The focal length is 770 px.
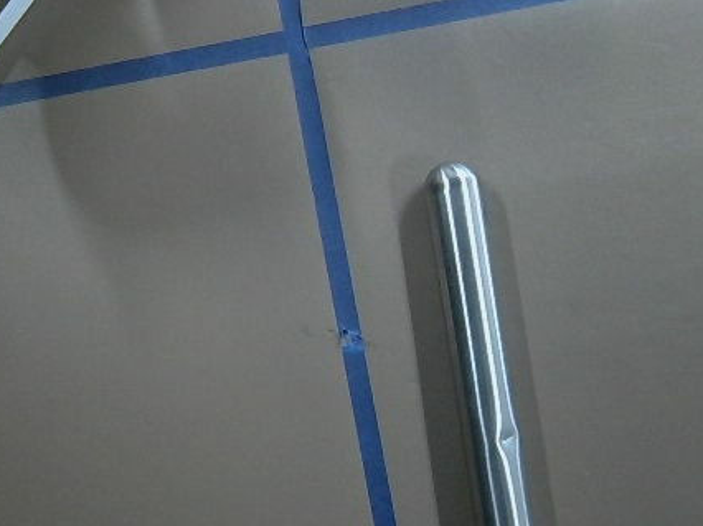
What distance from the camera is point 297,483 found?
34.4 cm

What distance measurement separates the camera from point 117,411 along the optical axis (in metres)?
0.338

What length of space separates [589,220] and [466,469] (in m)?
0.124

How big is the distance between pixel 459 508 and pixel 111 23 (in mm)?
267

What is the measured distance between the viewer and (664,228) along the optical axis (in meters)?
0.351

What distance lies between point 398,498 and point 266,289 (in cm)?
11.1

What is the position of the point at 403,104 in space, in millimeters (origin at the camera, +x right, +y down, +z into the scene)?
(23, -70, 343)

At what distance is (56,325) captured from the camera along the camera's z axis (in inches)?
13.21

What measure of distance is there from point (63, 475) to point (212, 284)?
0.360 ft

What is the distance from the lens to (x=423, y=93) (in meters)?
0.343

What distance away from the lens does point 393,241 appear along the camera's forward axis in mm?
344

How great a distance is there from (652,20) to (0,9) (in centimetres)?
28.7

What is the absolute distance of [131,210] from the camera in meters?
0.336

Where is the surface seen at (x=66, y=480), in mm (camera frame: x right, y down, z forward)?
(-128, 98, 337)

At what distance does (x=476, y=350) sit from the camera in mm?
334

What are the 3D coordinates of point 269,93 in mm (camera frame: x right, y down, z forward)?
(-36, -75, 339)

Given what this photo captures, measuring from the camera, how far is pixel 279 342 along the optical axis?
13.46 inches

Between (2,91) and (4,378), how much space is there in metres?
0.128
